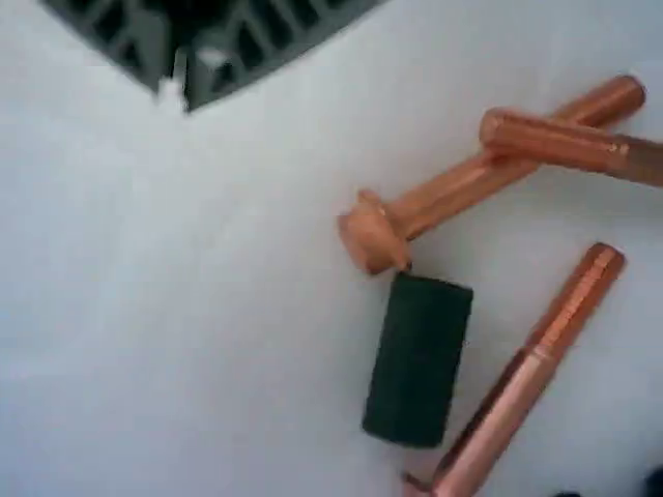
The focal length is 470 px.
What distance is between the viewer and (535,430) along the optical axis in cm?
22.4

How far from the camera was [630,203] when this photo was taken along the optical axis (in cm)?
23.5

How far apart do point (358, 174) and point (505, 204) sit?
0.243 feet

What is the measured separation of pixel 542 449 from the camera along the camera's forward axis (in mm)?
224

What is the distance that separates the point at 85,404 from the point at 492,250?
0.205 metres

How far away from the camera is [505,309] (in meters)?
0.228

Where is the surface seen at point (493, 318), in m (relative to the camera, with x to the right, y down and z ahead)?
(0.073, 0.034, 0.228)

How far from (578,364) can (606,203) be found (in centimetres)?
8.1

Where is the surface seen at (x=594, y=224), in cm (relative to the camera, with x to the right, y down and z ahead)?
(12.5, -1.2, 23.4)

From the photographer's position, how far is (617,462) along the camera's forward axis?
0.224 m

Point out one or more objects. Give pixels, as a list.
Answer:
- sleeve (416,359)

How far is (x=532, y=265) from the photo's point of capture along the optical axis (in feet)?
0.757

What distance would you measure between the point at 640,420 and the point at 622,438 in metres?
0.013

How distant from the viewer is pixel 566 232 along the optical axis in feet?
0.764

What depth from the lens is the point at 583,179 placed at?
0.771 ft
